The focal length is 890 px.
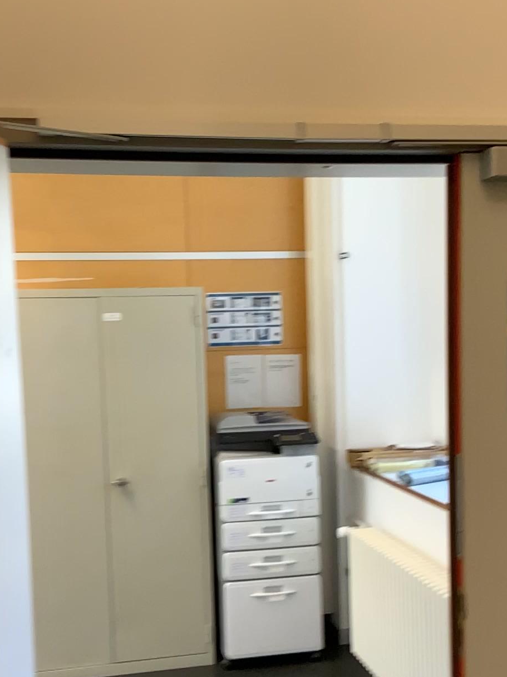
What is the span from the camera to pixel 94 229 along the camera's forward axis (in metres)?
4.79

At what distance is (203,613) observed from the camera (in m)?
4.41

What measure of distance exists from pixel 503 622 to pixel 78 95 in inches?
55.4

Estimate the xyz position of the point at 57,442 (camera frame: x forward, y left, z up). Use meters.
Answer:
(4.26, 0.94, -0.50)

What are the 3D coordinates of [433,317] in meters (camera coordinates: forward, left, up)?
(4.68, -0.94, 0.11)

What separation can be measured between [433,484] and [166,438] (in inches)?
52.1

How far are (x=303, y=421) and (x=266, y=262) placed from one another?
0.90 meters

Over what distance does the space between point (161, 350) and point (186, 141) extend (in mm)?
2624

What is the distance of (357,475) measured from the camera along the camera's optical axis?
4.43 m

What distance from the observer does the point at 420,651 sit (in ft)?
11.2

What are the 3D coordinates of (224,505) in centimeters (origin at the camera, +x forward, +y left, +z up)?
(428, 14, -81)

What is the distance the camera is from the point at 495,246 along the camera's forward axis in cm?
191

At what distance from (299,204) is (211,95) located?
323cm

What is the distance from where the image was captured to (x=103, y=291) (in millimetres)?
4463

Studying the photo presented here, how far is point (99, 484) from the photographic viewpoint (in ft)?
14.1

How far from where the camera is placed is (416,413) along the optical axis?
466 cm

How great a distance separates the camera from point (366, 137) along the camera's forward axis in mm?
1831
